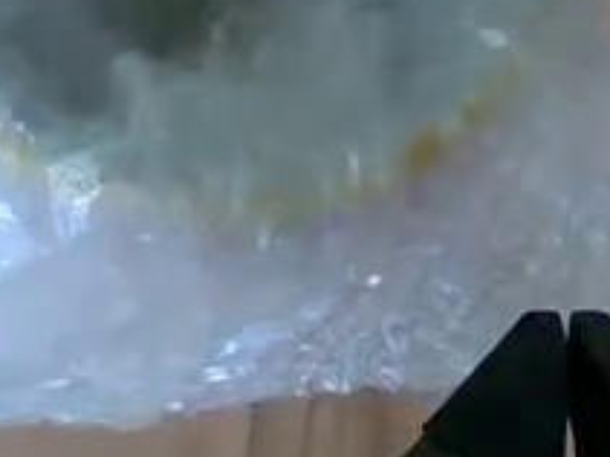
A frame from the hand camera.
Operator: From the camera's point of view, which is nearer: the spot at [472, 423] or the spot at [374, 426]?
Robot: the spot at [472, 423]
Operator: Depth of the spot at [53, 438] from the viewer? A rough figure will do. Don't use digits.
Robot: twenty-one centimetres
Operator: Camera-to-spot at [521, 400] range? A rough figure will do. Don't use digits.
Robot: eight centimetres
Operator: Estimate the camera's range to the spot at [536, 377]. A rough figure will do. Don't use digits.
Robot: eight centimetres
